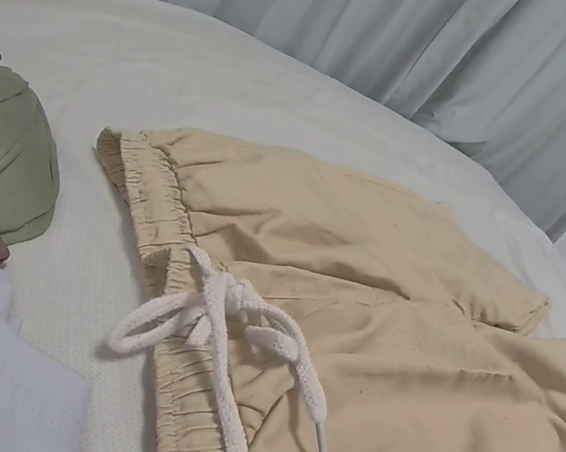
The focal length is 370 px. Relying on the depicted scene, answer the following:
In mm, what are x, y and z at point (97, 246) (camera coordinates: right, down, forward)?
(-99, 6, 198)

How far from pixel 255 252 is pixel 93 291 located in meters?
0.083

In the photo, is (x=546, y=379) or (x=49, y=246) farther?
(x=546, y=379)

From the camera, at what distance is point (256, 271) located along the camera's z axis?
0.624 ft

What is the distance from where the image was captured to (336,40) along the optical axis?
1160 mm

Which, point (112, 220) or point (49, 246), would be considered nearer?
point (49, 246)

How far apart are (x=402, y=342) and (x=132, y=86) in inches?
13.99

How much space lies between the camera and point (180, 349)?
0.481 feet

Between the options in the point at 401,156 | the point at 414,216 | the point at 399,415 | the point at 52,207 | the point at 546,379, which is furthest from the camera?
the point at 401,156

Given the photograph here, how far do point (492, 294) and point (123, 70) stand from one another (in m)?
0.439

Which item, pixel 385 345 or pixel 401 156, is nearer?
pixel 385 345

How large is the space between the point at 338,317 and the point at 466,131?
1.458m

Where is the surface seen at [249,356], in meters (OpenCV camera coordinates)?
(-0.015, 0.053, 0.150)

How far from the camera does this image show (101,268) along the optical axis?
18.6 centimetres

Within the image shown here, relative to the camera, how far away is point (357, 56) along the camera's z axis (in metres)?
1.230

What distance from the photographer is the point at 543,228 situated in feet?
5.933

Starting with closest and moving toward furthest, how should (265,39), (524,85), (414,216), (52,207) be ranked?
(52,207)
(414,216)
(265,39)
(524,85)

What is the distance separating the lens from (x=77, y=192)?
8.87 inches

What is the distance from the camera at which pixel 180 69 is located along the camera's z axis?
494 mm

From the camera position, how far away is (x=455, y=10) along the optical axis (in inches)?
44.23

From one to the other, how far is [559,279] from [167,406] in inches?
34.62

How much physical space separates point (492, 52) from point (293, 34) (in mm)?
700

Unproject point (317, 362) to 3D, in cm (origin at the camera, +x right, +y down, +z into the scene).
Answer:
(1.4, 5.9, 15.7)
